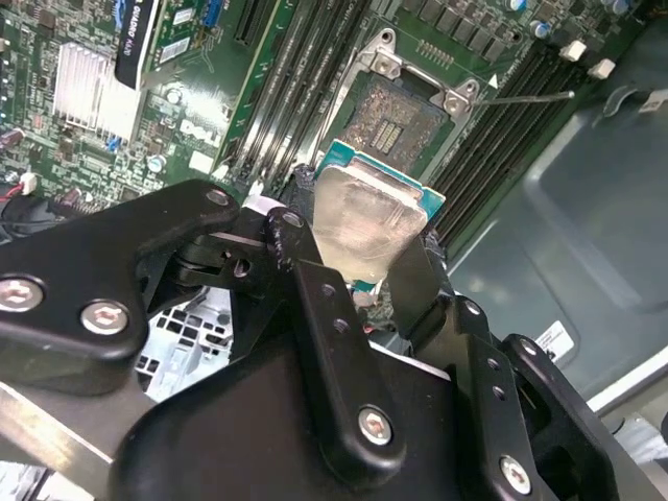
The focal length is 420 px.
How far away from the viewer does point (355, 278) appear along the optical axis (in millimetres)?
163

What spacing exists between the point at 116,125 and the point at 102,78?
2.6cm

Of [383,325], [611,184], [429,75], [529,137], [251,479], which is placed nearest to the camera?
[251,479]

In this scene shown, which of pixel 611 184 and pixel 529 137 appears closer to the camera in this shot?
pixel 611 184

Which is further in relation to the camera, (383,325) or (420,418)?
(383,325)

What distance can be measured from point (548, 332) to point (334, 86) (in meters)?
0.172

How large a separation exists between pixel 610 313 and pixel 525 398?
0.328 ft

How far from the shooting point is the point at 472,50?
0.728ft

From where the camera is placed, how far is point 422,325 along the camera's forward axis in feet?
0.414

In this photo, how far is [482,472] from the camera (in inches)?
2.55

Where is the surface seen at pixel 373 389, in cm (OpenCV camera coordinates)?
(0.7, 2.3, 6.8)

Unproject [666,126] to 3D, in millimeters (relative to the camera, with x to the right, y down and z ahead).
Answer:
(153, -56, 187)

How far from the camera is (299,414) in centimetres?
6.5

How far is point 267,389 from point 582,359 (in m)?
0.164

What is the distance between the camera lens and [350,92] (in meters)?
0.234

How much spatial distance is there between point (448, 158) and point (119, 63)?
184 mm

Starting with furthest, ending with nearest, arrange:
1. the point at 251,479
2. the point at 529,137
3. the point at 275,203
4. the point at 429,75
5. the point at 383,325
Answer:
the point at 383,325
the point at 529,137
the point at 429,75
the point at 275,203
the point at 251,479

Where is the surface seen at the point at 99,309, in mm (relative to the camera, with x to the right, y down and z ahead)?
(-34, 9, 61)

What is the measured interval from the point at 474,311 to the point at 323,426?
72mm

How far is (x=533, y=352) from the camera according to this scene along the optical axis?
0.365 feet

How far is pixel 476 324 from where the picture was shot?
0.114 m

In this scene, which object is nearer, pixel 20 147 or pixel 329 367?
pixel 329 367

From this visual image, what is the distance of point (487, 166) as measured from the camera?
0.257 m
